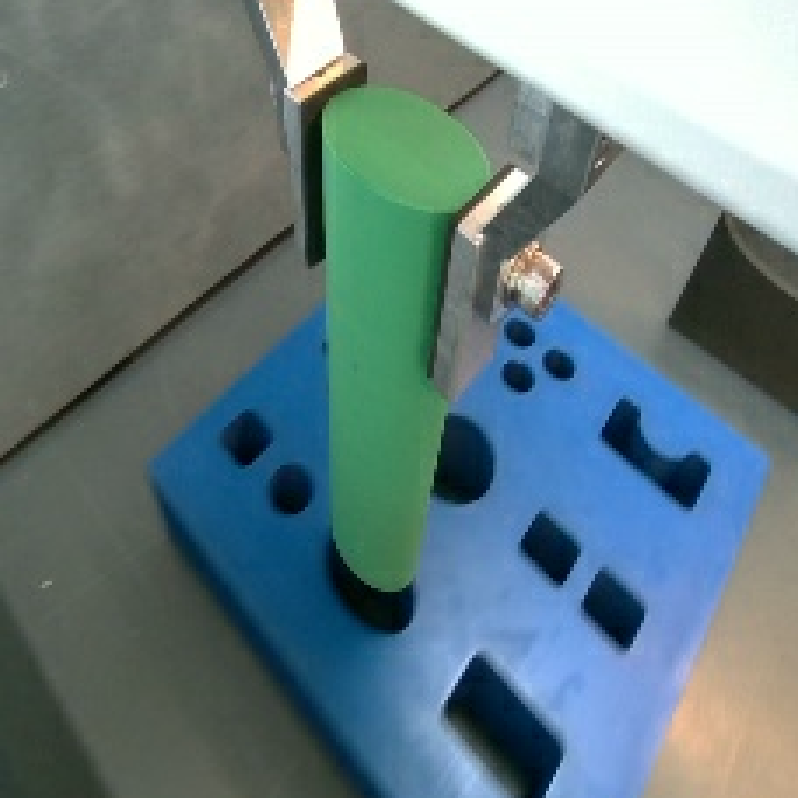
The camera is 27.2 cm above the table.
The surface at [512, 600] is 4.9 cm above the table.
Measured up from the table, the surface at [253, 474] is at 4.9 cm.
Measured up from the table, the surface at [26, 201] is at 7.4 cm.
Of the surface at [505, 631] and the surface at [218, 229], the surface at [218, 229] is lower.
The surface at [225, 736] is 0.0 cm above the table.
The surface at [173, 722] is 0.0 cm above the table.
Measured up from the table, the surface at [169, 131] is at 7.1 cm.
